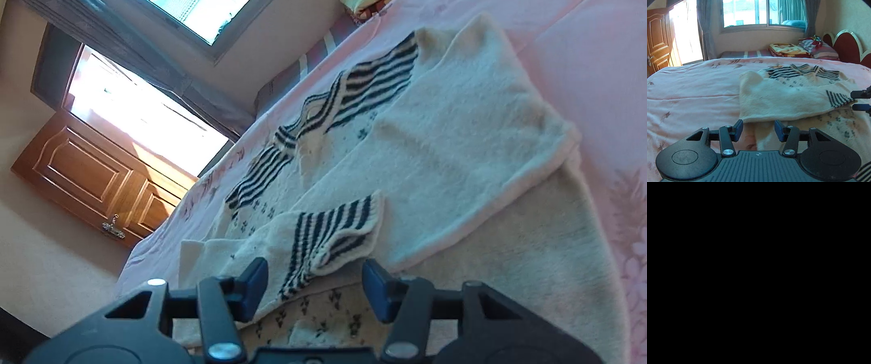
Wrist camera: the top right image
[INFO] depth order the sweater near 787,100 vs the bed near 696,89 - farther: The bed.
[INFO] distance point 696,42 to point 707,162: 307 centimetres.
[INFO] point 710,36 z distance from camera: 146 centimetres.
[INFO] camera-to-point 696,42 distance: 216 centimetres.
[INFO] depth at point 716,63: 46 centimetres.
